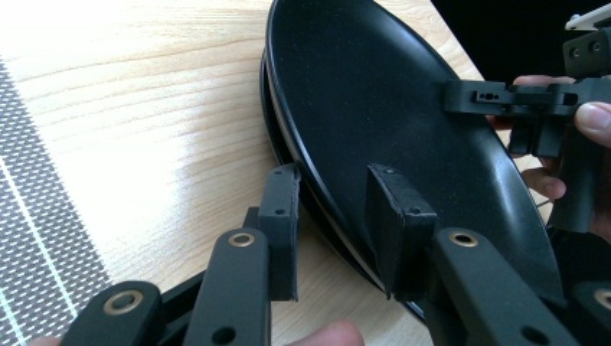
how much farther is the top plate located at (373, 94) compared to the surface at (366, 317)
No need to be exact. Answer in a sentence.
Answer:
In this image, the top plate located at (373, 94) is behind the surface at (366, 317) by roughly 5cm.
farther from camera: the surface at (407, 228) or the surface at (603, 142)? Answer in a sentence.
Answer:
Depth comparison of the surface at (407, 228) and the surface at (603, 142): the farther is the surface at (603, 142).
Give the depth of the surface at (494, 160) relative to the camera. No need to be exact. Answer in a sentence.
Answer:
The distance between the lens and the surface at (494, 160) is 24cm.
